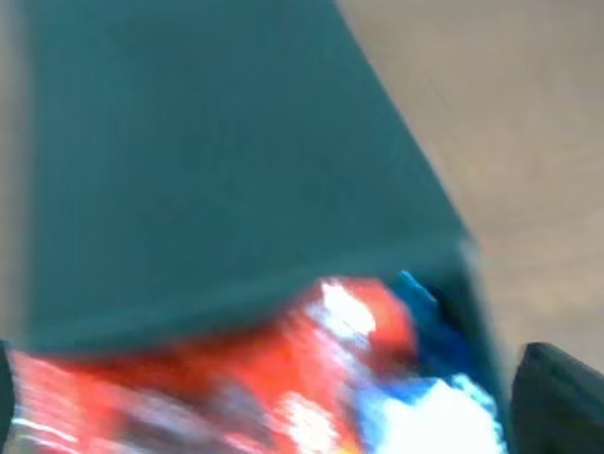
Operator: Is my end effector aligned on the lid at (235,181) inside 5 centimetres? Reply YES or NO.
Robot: NO
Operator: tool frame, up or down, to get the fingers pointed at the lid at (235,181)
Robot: Move the gripper down.
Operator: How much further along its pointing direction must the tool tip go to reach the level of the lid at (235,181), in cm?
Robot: Looks like 20.3 centimetres.
